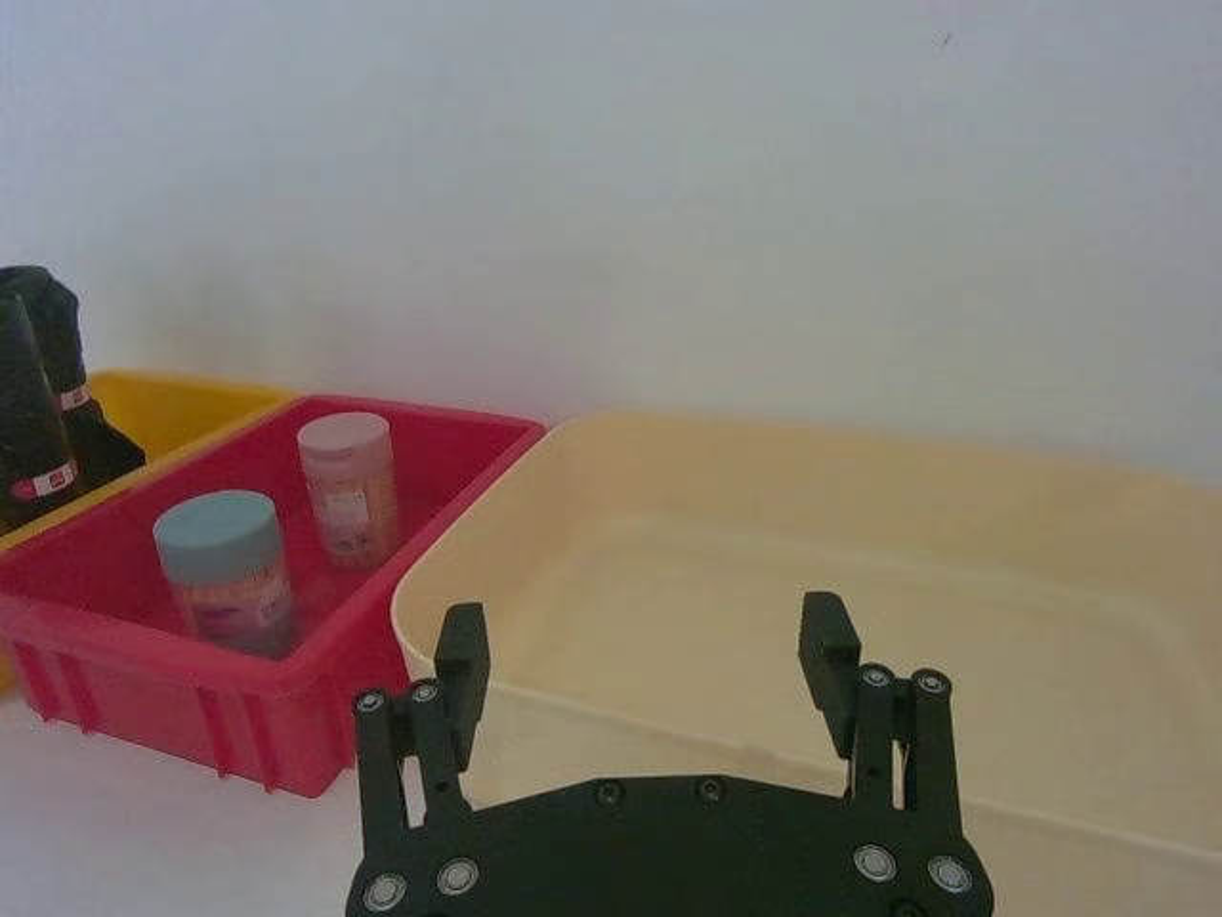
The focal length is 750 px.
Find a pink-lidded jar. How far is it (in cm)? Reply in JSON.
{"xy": [346, 449], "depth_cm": 39.8}
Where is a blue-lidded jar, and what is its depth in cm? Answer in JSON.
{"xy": [218, 539], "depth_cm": 31.3}
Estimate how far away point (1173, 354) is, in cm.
38.0
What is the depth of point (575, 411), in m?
0.487
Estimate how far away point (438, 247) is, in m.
0.464
